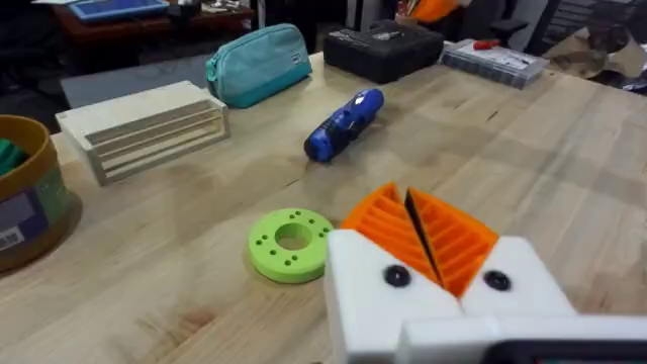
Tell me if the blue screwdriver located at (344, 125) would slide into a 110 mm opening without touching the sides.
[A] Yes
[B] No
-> [A]
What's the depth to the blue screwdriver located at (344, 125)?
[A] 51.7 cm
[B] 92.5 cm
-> [A]
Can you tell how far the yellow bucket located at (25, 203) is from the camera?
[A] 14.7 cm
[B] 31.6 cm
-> [B]
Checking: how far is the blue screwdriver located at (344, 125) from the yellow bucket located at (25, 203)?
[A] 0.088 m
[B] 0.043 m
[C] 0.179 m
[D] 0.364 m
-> [D]
